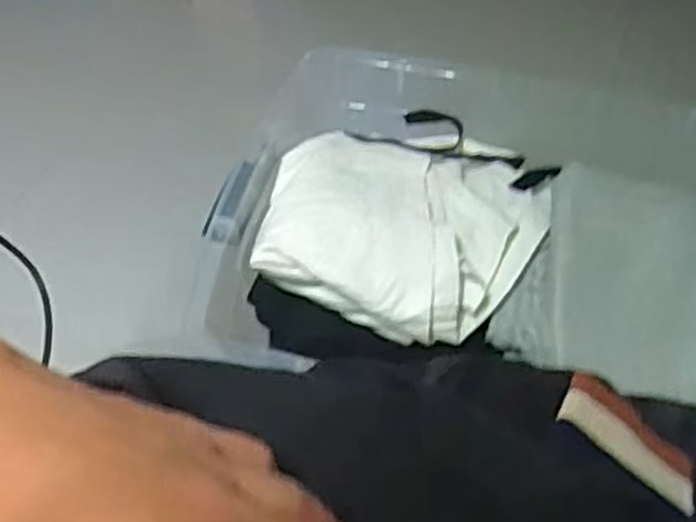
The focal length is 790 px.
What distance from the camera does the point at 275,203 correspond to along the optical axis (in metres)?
0.805

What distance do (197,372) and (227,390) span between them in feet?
0.056

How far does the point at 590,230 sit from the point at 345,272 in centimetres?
29.8

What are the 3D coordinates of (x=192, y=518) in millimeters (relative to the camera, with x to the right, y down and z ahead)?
(-54, 90, 284)

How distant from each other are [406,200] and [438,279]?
114mm

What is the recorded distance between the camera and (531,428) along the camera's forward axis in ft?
1.433

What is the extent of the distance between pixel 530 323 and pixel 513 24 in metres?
1.337

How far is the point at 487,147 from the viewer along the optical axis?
38.22 inches

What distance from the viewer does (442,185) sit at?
2.837ft

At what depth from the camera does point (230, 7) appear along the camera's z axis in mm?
1887

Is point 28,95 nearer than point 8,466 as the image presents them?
No

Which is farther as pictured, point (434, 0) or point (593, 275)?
point (434, 0)

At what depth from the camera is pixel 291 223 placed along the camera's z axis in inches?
30.15

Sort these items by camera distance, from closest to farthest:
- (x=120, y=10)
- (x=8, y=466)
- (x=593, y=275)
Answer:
(x=8, y=466) → (x=593, y=275) → (x=120, y=10)

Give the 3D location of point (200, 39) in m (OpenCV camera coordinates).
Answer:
(-0.357, -0.541, 1.933)

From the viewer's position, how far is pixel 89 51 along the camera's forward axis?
194.8 cm

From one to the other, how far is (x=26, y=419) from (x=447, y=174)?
2.196 ft

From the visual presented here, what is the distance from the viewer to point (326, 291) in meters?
0.754

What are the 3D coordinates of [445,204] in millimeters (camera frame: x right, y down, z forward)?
(103, -60, 829)

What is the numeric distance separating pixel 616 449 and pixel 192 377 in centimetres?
23.9

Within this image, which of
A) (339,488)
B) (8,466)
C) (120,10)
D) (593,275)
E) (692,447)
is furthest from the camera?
(120,10)

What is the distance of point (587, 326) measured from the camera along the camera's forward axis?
0.813m

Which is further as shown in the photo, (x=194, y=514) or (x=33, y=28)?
(x=33, y=28)
